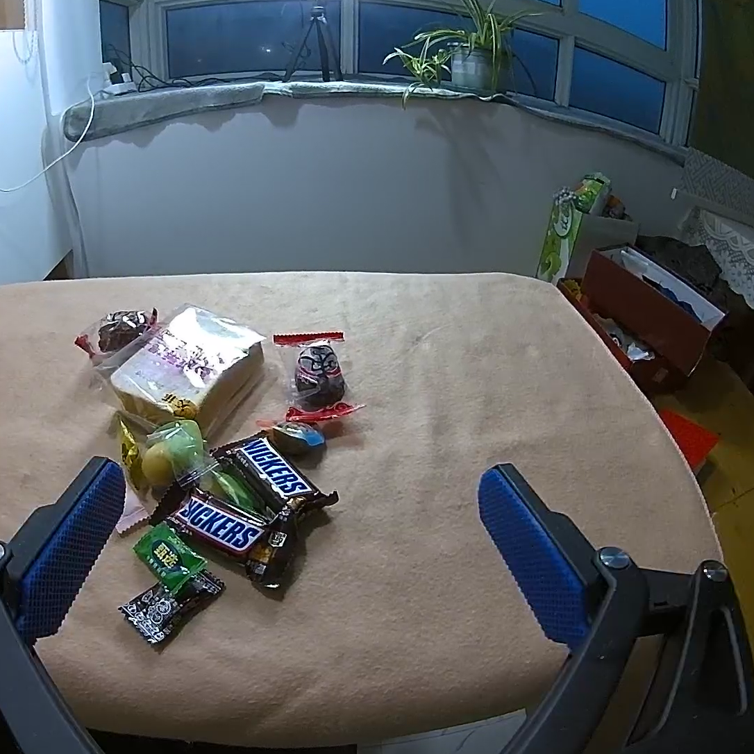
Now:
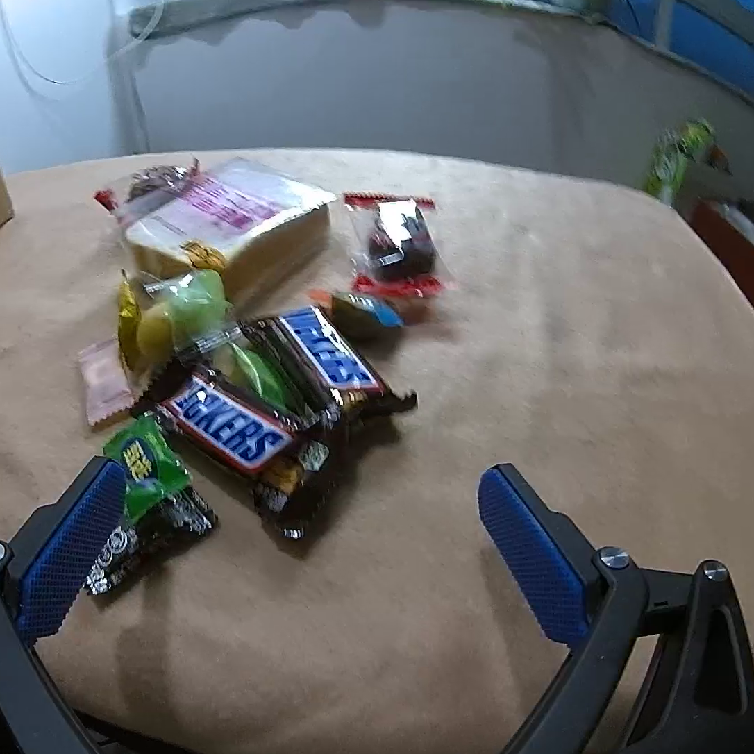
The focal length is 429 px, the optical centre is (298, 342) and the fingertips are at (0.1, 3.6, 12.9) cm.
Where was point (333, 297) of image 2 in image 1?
[274, 429]
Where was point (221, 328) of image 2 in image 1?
[203, 461]
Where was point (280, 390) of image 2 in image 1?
[249, 499]
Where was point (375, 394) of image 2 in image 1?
[310, 495]
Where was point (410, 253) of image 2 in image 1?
[326, 385]
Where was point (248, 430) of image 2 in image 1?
[235, 529]
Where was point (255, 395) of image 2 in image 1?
[234, 505]
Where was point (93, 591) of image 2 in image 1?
[151, 640]
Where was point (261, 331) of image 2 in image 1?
[228, 458]
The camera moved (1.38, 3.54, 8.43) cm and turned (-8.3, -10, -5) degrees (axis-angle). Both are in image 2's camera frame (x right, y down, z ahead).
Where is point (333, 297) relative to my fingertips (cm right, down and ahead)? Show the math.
Match in image 1: (274, 429)
Lens distortion: small
Corrected for the turn = (274, 429) rotated by (8.3, 10, 5) degrees = (344, 367)
Parallax in y = 367 - 297 = 70 px
Pixels from centre = 367 - 342 = 25 px
Depth = (focal length * move down - pixels from centre * move ahead) / parallax = (429 * 3.54 - 25 * 8.43) / 70 = (1518.66 - 210.75) / 70 = 1307.91 / 70 = 18.7 cm
Right of the camera = (x - centre x) * depth / focal length = (333 - 298) * 18.7 / 429 = 1.5 cm
Down from the camera = (y - centre y) * depth / focal length = (297 - 342) * 18.7 / 429 = -2.0 cm
Offset = (right, down, depth) - fingertips = (1.5, -2.0, 18.7) - (0.1, 3.6, 12.9) = (1.4, -5.6, 5.8) cm
Between the fingers? no
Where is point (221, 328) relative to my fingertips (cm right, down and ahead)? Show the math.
Match in image 1: (203, 461)
Lens distortion: too large to triangulate
Depth by eye ≈ 16.6 cm
Right of the camera = (x - centre x) * depth / focal length = (221 - 298) * 16.6 / 429 = -3.0 cm
Down from the camera = (y - centre y) * depth / focal length = (328 - 342) * 16.6 / 429 = -0.5 cm
Offset = (right, down, depth) - fingertips = (-3.0, -0.5, 16.6) - (0.1, 3.6, 12.9) = (-3.1, -4.1, 3.7) cm
Between the fingers? no
